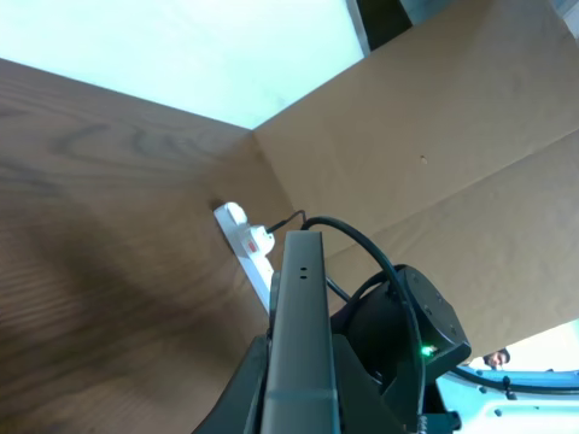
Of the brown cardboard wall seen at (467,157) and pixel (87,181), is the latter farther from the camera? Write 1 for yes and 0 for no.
0

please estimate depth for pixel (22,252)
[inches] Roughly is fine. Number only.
13

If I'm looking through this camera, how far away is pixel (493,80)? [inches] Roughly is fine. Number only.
35

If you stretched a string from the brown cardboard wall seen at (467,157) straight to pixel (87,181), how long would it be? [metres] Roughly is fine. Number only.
0.82

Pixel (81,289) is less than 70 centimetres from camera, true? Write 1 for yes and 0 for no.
1

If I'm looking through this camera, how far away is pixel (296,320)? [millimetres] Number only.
89

